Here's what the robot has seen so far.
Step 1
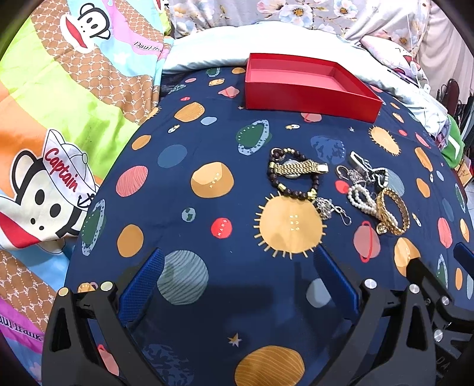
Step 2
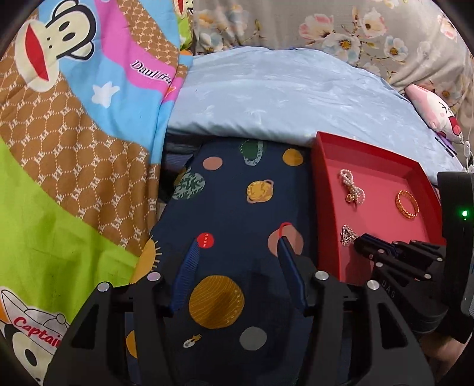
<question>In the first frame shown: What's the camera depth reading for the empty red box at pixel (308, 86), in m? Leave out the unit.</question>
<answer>0.220</answer>
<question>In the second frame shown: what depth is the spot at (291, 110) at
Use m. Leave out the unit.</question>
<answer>0.305</answer>
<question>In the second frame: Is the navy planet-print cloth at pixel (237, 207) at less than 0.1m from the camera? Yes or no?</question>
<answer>No.</answer>
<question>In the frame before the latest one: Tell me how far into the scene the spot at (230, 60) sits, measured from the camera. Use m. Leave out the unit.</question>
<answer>0.385</answer>
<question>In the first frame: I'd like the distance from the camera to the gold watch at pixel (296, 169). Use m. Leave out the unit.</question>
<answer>0.186</answer>
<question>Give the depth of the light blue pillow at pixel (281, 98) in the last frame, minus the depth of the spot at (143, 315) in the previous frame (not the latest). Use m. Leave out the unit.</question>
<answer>0.222</answer>
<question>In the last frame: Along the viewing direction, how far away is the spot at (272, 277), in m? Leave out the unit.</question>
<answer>0.164</answer>
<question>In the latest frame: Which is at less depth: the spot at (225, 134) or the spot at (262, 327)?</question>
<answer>spot at (262, 327)</answer>
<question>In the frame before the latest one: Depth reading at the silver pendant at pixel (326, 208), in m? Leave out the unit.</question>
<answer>0.166</answer>
